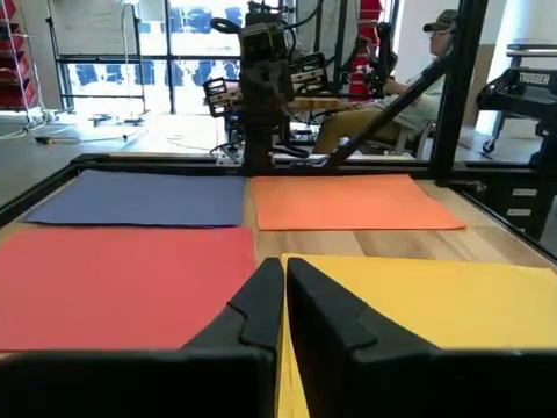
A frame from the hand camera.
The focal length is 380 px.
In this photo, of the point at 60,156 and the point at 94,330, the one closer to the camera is the point at 94,330.
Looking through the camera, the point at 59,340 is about 0.30 metres away.
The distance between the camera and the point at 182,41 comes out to 4.09 metres.
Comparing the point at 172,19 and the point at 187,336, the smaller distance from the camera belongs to the point at 187,336.
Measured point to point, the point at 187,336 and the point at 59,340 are 0.11 metres apart.
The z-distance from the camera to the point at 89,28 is 4.04 metres.
